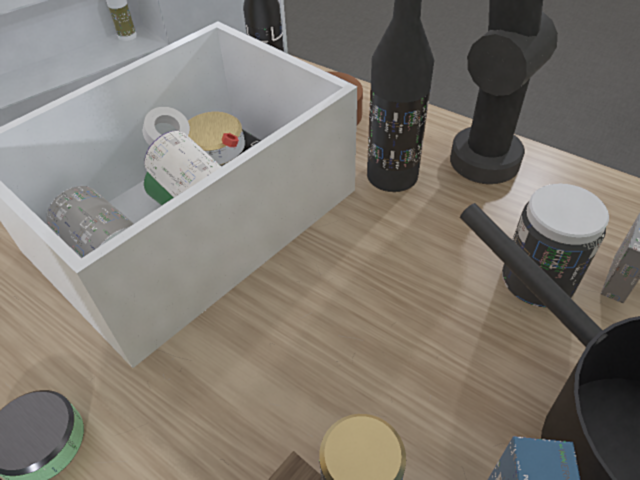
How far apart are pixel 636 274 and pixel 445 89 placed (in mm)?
1988

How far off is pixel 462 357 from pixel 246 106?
1.603 feet

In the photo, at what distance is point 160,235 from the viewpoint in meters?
0.530

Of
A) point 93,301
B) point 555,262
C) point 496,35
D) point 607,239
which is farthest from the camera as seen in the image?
point 607,239

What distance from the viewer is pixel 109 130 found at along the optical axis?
2.361 feet

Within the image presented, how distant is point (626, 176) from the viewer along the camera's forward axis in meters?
0.783

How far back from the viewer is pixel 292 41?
2773 millimetres

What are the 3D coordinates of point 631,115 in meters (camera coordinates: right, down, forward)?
(1.302, -0.521, 2.273)

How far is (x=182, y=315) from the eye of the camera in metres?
0.622

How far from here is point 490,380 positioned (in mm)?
579

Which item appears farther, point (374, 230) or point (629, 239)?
point (374, 230)

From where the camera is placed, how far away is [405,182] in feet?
2.513

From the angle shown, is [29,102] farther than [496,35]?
Yes

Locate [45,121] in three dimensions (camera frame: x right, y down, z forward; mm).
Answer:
(-327, -141, 648)

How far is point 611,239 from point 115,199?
26.70 inches

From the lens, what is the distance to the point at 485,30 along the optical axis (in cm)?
278.6

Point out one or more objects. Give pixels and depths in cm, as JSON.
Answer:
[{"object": "jar", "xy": [558, 237], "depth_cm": 55.3}]

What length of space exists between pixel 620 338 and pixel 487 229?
158 millimetres
